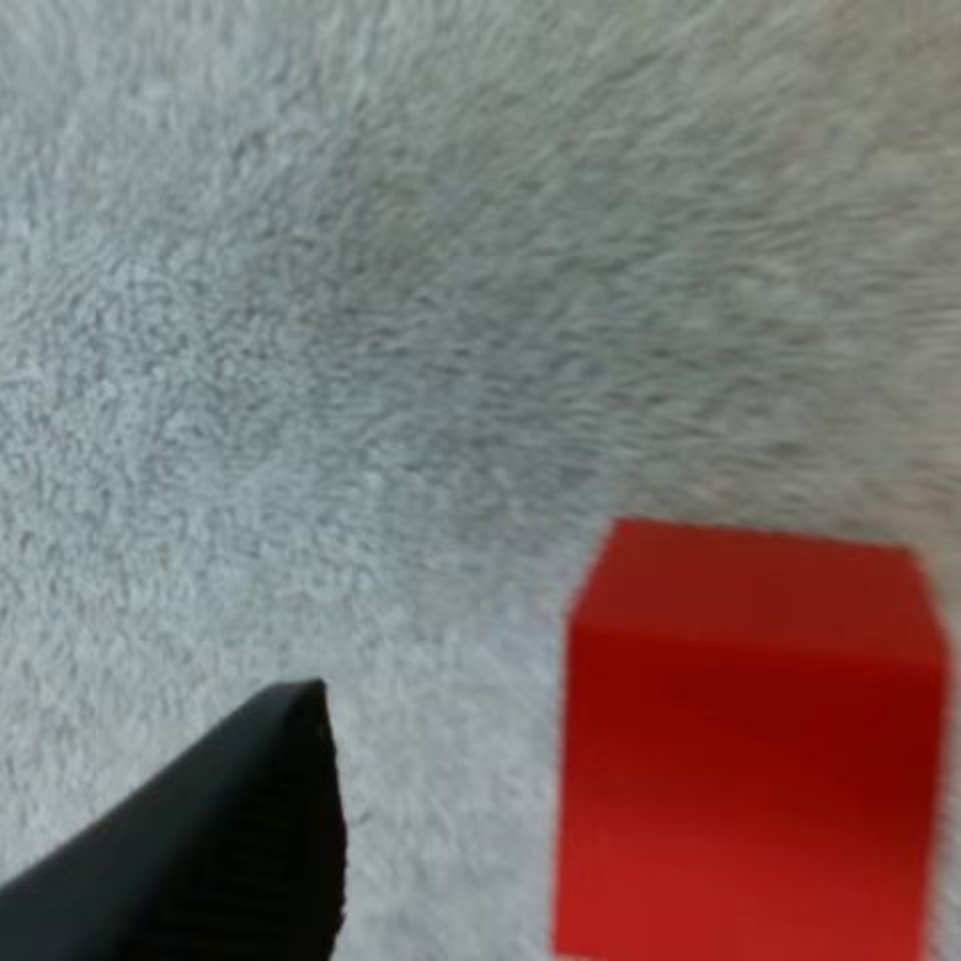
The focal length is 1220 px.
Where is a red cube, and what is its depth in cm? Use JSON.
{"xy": [745, 731], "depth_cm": 12.3}
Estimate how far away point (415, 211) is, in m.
0.157
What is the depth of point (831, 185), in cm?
15.2
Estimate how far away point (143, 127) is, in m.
0.159
